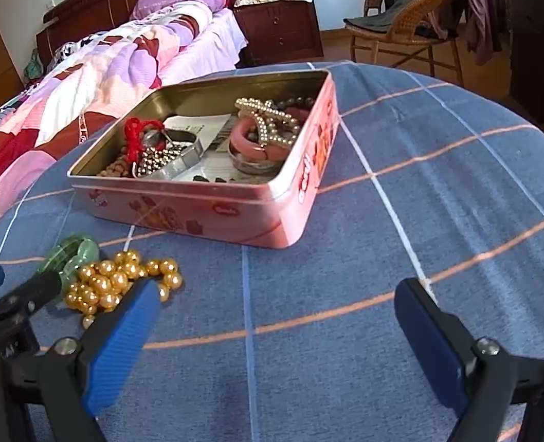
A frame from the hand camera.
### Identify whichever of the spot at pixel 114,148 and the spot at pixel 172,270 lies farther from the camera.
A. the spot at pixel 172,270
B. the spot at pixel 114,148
B.

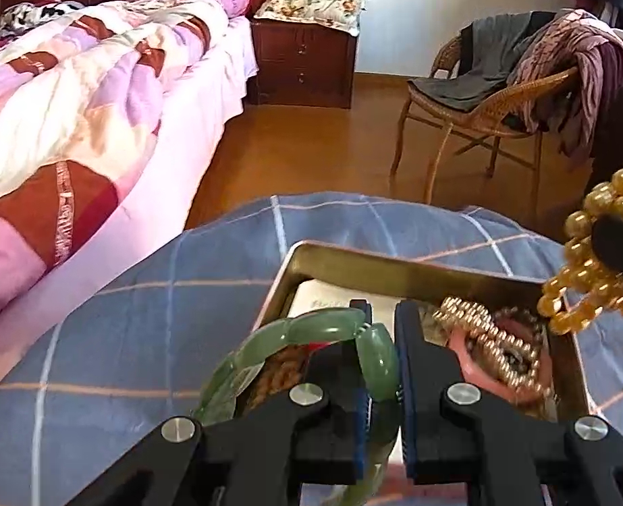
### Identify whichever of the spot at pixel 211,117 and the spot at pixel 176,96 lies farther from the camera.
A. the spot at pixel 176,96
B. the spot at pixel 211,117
B.

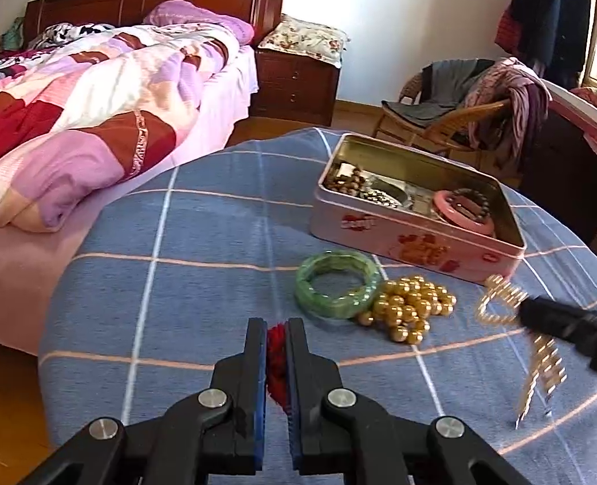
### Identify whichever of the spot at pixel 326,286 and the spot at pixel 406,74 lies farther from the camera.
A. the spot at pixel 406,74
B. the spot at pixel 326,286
A.

